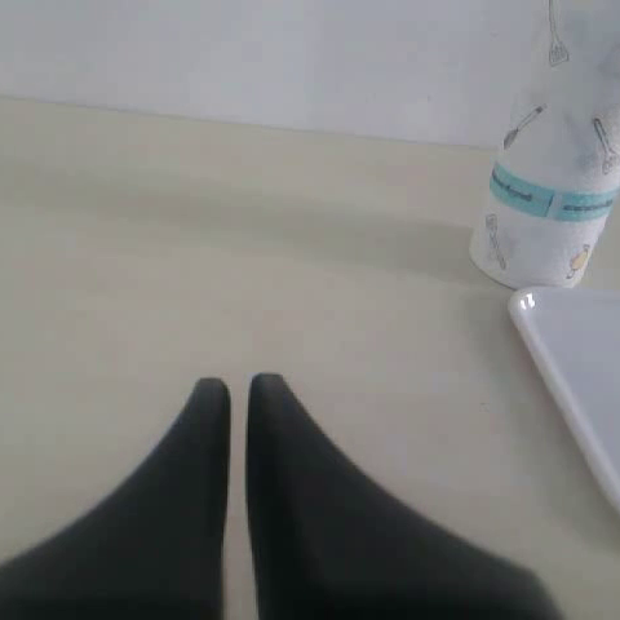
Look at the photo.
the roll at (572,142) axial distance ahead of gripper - 29.2 centimetres
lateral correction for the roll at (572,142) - right
